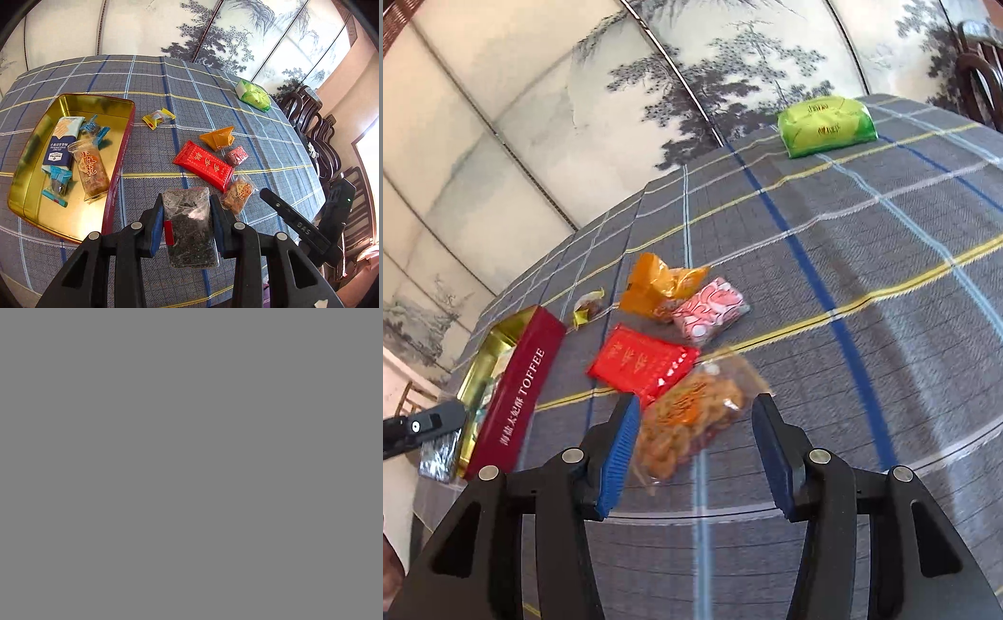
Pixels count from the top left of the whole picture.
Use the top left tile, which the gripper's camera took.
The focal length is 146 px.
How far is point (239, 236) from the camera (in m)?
0.07
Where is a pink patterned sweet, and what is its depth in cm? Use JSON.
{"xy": [237, 156], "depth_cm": 28.4}
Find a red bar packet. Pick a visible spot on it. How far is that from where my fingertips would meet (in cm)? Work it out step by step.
Where the fingertips would meet: at (188, 199), depth ≈ 13.1 cm
Red bar packet: at (204, 166), depth ≈ 26.1 cm
Ahead = object depth − fingertip depth = 26.1 − 13.1 = 13.0 cm
Right of the fingertips ≈ 2.9 cm
Down from the fingertips ≈ -2.6 cm
Distance = √(ahead² + right² + down²) = √(13.0² + 2.9² + (-2.6)²) = 13.6 cm
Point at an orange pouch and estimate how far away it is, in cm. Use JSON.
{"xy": [219, 140], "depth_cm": 27.9}
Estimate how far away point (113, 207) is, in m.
0.18
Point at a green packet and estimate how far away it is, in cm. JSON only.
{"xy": [255, 97], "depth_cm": 45.4}
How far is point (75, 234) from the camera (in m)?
0.14
